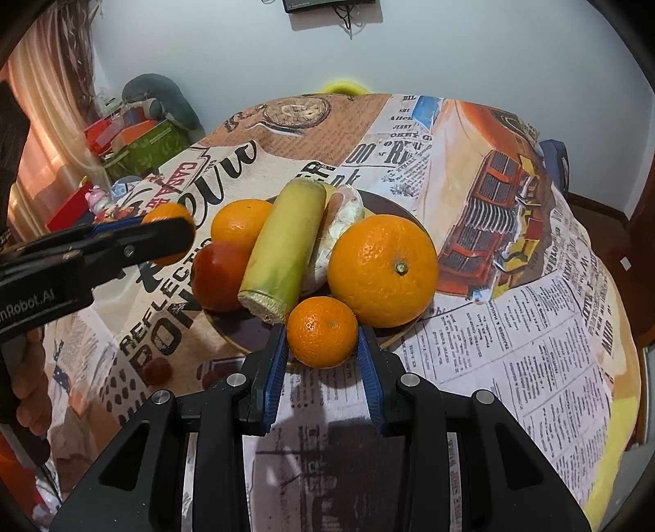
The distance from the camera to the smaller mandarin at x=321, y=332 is 11 cm.
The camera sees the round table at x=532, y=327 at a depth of 14 cm.
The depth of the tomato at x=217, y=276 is 15 cm.
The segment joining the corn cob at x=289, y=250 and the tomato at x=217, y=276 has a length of 5 cm.
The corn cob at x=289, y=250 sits 15 cm from the camera.
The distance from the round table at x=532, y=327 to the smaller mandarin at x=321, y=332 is 16 cm.
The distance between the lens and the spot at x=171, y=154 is 121 cm.
